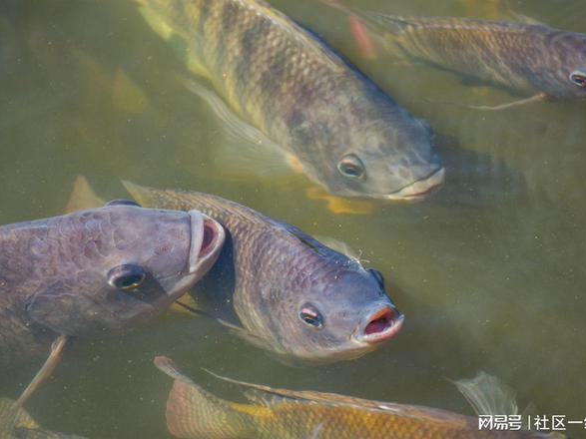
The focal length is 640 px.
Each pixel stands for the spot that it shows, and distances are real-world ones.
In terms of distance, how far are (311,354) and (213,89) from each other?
8.24 feet

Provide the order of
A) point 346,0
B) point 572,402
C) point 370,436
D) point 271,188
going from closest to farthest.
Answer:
point 370,436
point 572,402
point 271,188
point 346,0

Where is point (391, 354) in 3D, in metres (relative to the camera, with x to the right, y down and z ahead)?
(0.66, 0.91, 4.27)

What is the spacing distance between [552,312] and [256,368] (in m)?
2.09

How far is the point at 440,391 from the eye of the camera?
415cm

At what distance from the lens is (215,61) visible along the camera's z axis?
15.9ft

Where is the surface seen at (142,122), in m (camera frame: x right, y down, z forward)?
(-1.25, -0.80, 5.23)

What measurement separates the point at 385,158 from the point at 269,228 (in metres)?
1.01

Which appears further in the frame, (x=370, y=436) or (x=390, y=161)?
(x=390, y=161)

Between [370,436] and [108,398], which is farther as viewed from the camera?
[108,398]

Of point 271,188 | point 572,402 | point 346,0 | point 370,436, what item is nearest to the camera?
point 370,436

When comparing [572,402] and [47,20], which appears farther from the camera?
[47,20]

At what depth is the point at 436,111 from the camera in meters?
5.26

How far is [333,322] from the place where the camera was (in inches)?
132

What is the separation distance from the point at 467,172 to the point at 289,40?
1.70 meters

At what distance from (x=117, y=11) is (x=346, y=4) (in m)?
2.07

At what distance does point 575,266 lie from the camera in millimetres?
4580

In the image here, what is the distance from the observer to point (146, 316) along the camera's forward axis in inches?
150

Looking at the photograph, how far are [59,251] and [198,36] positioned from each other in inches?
85.1

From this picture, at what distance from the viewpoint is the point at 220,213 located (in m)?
3.76

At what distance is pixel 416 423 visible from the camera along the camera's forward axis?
327cm

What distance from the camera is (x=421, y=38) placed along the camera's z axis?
204 inches

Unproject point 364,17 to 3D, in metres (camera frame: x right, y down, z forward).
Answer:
(0.64, -1.81, 5.70)
